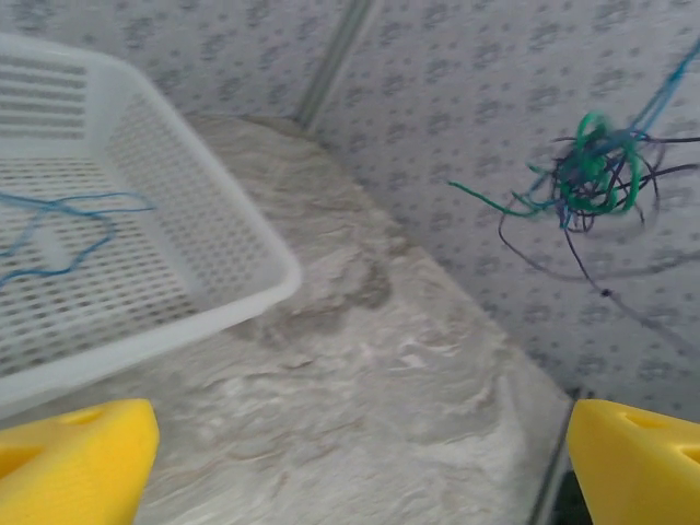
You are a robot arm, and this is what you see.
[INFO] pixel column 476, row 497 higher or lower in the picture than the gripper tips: lower
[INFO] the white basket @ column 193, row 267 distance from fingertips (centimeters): 37.5
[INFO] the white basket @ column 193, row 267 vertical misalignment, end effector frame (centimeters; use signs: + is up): -11.7
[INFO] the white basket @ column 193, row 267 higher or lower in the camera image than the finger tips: higher
